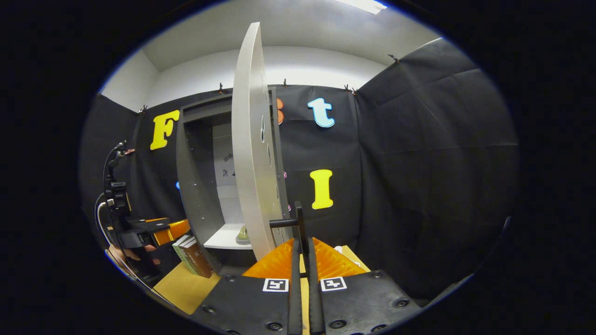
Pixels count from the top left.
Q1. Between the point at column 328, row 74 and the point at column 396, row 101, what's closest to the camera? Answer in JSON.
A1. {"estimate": "point at column 396, row 101"}

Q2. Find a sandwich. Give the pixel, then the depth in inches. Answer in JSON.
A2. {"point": null, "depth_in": null}

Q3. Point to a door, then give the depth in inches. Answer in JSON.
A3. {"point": [249, 153], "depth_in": 4.0}

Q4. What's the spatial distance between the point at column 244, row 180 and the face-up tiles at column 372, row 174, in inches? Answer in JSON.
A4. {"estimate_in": null}

